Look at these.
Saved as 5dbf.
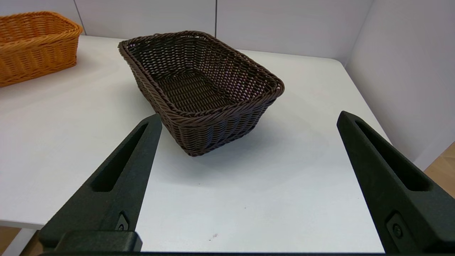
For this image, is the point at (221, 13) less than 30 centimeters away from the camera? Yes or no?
no

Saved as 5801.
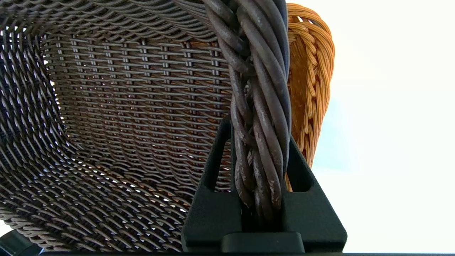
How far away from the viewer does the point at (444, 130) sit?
32.6 centimeters

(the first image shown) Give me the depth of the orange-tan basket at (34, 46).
54.1 centimeters

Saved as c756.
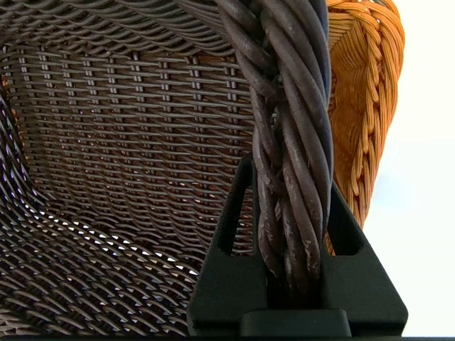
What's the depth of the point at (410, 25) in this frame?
32.6 centimeters

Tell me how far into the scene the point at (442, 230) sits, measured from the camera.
37.8 centimeters

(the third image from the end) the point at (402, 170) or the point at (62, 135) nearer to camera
the point at (402, 170)

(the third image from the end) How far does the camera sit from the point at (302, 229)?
32.9 centimeters

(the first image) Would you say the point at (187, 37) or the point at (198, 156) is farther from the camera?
the point at (187, 37)

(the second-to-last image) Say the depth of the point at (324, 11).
34.0 centimeters

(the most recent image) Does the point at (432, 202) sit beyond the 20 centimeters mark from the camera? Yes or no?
yes

